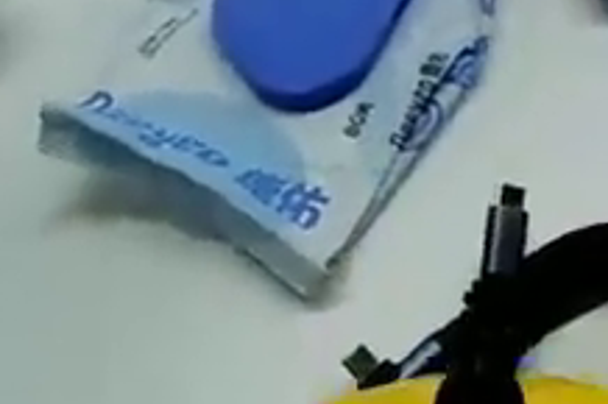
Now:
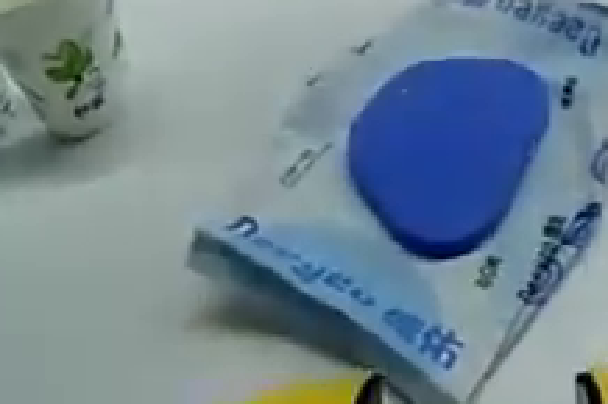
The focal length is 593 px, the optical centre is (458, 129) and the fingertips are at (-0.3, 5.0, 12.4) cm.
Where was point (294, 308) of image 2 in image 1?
[148, 181]
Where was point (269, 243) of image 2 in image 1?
[121, 114]
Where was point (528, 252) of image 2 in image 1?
[403, 93]
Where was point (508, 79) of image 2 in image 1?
out of view
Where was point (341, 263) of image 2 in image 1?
[195, 126]
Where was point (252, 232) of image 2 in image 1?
[106, 106]
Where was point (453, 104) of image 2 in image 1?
out of view
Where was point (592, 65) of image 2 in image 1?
out of view
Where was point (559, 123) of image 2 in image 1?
out of view
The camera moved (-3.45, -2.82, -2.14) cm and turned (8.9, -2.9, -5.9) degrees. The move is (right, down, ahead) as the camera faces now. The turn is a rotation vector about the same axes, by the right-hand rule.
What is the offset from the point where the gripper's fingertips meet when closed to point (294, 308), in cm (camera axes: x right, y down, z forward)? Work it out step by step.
In image 1: (148, 181)
Lens distortion: too large to triangulate
Estimated depth ≈ 17.7 cm
Right of the camera ≈ -5.2 cm
Down from the camera ≈ 5.7 cm
Offset = (right, down, depth) - fingertips = (-5.2, 5.7, 17.7) - (-0.3, 5.0, 12.4) = (-4.9, 0.7, 5.3) cm
Between the fingers? no
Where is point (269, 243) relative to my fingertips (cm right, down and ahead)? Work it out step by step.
In image 1: (121, 114)
Lens distortion: too large to triangulate
Estimated depth ≈ 19.3 cm
Right of the camera ≈ -6.5 cm
Down from the camera ≈ 3.9 cm
Offset = (right, down, depth) - fingertips = (-6.5, 3.9, 19.3) - (-0.3, 5.0, 12.4) = (-6.2, -1.1, 6.9) cm
Between the fingers? no
